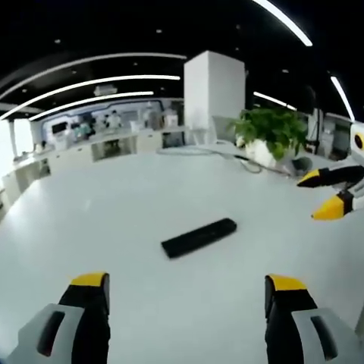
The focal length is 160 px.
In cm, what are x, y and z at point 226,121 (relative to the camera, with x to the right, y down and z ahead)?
(58.1, -81.6, 200.4)

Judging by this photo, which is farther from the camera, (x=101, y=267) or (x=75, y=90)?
(x=75, y=90)

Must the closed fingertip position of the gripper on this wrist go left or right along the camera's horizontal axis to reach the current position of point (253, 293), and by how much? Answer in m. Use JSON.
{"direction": "right", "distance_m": 0.097}

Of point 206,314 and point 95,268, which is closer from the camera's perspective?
point 206,314

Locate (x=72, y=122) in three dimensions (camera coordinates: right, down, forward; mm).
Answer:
(-3117, -1763, 3611)

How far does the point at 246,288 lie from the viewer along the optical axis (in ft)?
0.592

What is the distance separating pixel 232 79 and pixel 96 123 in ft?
11.855

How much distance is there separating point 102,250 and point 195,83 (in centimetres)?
373.2

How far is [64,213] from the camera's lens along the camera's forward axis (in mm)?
376

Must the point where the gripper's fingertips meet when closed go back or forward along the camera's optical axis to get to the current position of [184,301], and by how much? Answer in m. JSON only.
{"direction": "forward", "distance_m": 0.052}

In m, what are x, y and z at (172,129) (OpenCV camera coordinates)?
(-0.197, -1.072, 3.165)

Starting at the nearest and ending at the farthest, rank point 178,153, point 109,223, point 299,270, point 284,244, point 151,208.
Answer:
point 299,270 → point 284,244 → point 109,223 → point 151,208 → point 178,153

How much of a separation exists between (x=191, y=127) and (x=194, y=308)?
3.658 meters

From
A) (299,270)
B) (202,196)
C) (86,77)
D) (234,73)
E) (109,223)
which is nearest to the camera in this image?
(299,270)

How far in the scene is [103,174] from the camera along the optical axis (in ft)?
2.159

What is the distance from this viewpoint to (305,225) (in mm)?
294

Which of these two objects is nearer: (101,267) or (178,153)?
(101,267)

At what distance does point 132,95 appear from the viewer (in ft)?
14.001

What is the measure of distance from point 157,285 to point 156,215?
0.185m

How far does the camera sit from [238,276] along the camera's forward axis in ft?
0.661

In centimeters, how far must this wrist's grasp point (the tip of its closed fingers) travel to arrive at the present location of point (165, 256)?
15.0

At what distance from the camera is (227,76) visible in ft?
9.134

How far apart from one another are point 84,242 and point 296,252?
423mm

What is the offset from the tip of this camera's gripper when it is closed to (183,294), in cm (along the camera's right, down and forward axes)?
(-0.3, 9.1, 6.2)

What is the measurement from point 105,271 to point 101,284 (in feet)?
0.589

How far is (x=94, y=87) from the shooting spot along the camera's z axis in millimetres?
3643

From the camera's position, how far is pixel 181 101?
4.732 meters
